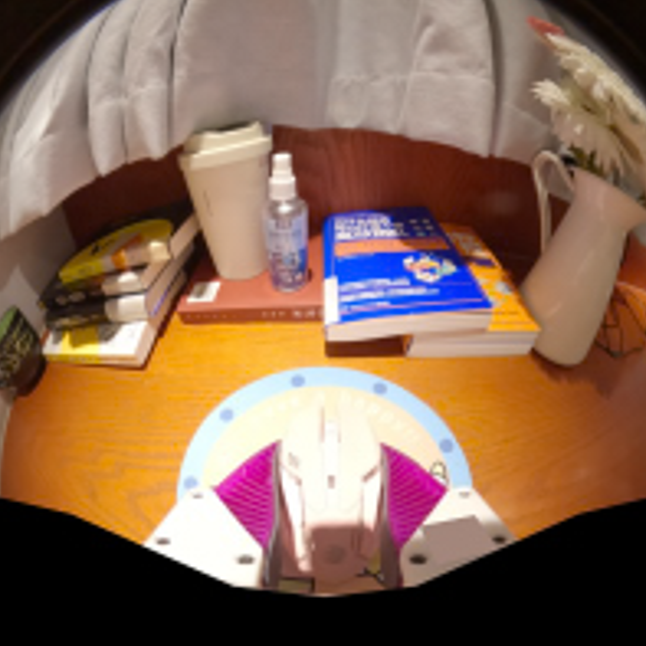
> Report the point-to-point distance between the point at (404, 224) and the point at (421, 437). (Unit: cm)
That's roughly 24.8 cm.
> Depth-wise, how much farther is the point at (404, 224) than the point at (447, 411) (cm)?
Roughly 11.3 cm farther from the camera.
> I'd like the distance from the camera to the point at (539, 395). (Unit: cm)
Its depth is about 21.8 cm.
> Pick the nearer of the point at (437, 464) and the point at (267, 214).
That's the point at (437, 464).
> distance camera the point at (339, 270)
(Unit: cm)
I'd estimate 27.6 cm.
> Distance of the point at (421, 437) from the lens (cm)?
19.9 cm, roughly.
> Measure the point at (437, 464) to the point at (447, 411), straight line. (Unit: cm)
approx 5.0 cm
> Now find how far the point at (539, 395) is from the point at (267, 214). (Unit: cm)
roughly 31.2 cm
